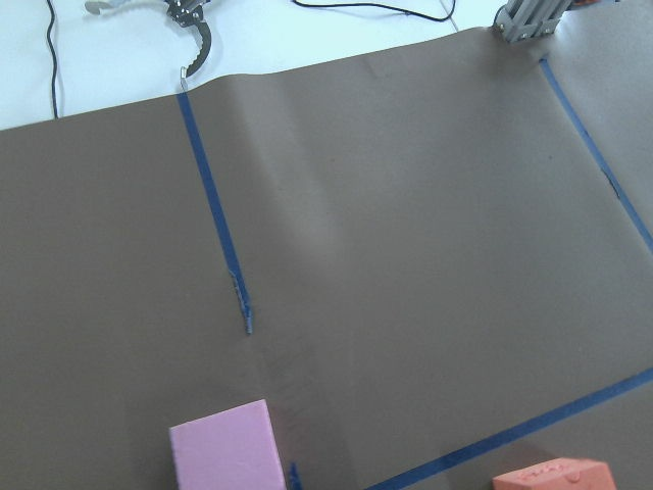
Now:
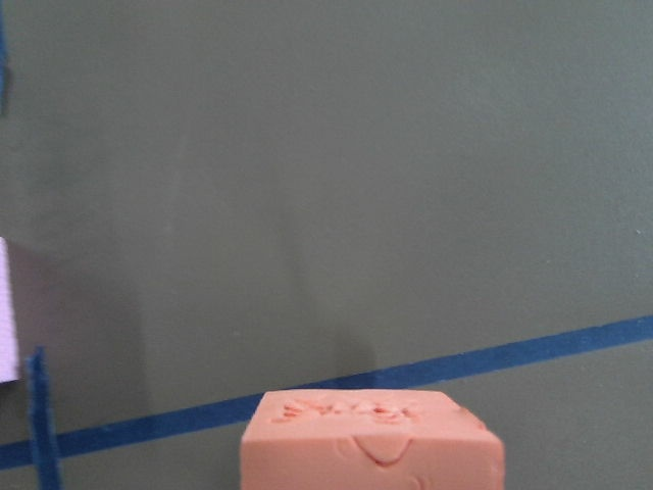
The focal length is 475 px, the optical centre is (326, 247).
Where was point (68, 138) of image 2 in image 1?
[290, 341]
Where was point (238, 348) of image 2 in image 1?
[399, 450]
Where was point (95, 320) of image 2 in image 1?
[321, 443]
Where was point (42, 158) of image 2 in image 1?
[277, 354]
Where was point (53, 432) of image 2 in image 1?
out of view
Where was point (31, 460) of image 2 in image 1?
out of view
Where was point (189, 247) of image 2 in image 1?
[364, 396]
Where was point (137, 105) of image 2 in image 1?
[323, 320]
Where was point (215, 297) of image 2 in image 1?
[382, 423]
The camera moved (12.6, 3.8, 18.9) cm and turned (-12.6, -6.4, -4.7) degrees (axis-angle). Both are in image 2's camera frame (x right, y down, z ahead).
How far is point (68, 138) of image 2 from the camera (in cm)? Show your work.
In image 1: (290, 341)
Lens distortion: small
With the camera's turn undone = (290, 341) rotated by (12.6, 6.4, 4.7) degrees = (340, 234)
Shift in x = 340 - 68 = 272 px
Pixels from centre = 340 - 326 = 14 px
Depth = (focal length · move right - pixels from centre · move ahead) / shift = (475 · 12.6 - 14 · 18.9) / 272 = (5985 - 264.6) / 272 = 5720.4 / 272 = 21.0 cm
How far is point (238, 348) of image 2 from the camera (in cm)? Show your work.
In image 1: (399, 450)
Lens distortion: small
With the camera's turn undone = (399, 450) rotated by (12.6, 6.4, 4.7) degrees = (436, 345)
Shift in x = 436 - 238 = 198 px
Pixels from centre = 436 - 326 = 110 px
Depth = (focal length · move right - pixels from centre · move ahead) / shift = (475 · 12.6 - 110 · 18.9) / 198 = (5985 - 2079) / 198 = 3906 / 198 = 19.7 cm
